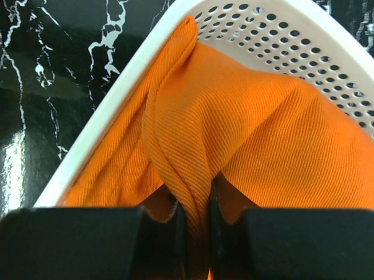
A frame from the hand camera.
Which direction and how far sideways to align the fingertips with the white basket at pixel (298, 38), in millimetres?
right by 80 mm

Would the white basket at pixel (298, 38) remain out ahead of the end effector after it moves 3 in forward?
yes

